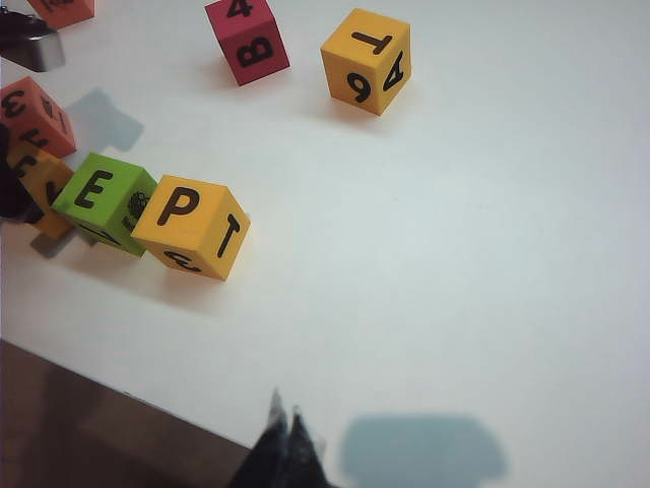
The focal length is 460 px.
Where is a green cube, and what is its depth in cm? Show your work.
Pixel: (103, 192)
Edge pixels: (95, 238), (126, 163)
Apparent size = √((126 − 95)² + (238 − 163)²) = 81 px
True size ≈ 6.2 cm
Depth = focal length × true size ÷ apparent size = 460 × 6.2 ÷ 81 = 35.2 cm
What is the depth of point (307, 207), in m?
0.35
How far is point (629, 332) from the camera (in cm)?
27.2
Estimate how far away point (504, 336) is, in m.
0.28
